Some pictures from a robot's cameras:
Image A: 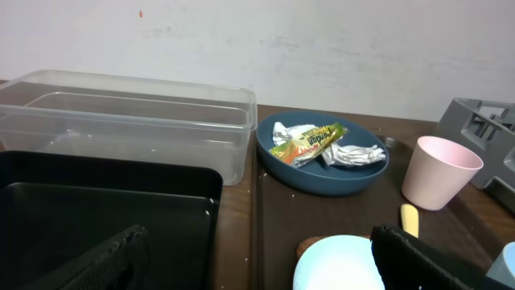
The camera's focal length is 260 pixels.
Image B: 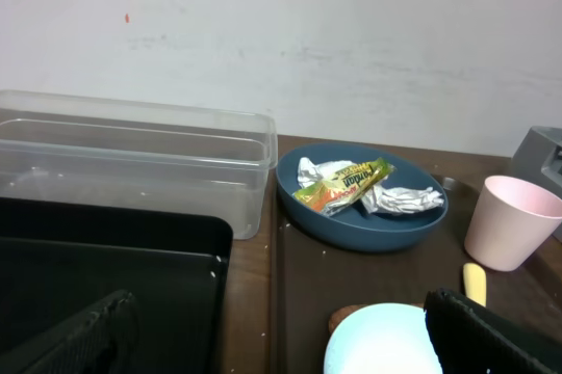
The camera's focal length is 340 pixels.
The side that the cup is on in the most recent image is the right.
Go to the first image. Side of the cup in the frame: right.
